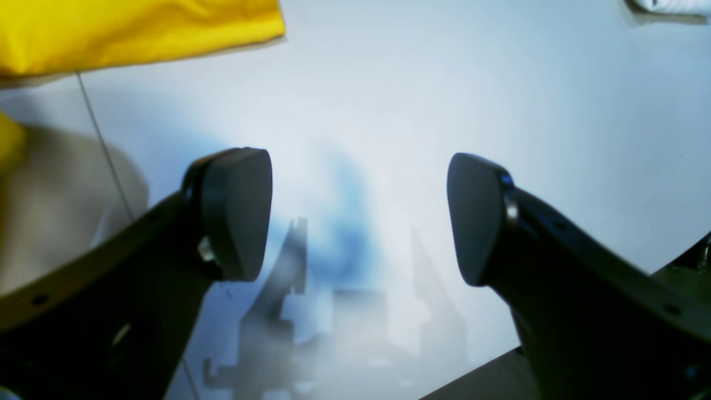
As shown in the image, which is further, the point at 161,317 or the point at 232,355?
the point at 232,355

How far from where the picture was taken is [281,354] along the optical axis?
0.19m

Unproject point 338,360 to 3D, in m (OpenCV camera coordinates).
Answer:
(-0.011, 0.102, 0.194)

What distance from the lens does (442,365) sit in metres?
0.21

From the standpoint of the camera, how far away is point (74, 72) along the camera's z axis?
17.8 centimetres

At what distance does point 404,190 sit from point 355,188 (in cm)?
3.5

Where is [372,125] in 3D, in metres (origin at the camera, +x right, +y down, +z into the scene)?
(0.011, -0.052, 0.212)

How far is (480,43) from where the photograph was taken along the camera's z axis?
0.23 m

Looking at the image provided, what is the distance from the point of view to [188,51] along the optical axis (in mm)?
188

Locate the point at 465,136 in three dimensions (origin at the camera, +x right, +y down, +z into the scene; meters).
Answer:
(0.080, -0.047, 0.224)

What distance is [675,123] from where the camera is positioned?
0.26m

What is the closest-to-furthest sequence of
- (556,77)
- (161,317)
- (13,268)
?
(161,317) → (13,268) → (556,77)

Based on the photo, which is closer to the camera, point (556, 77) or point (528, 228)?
point (528, 228)

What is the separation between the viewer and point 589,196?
0.787 feet

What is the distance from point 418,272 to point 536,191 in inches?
4.43

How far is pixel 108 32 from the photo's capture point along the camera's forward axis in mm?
170

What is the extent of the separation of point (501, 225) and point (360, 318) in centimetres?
14.7

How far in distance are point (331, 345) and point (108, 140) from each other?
18.4 cm

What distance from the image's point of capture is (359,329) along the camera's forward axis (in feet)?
0.65

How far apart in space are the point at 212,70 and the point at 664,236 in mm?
372

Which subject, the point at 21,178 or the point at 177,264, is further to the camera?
the point at 21,178

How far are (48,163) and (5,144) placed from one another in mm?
20

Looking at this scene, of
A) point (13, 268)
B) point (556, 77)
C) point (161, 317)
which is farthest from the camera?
point (556, 77)
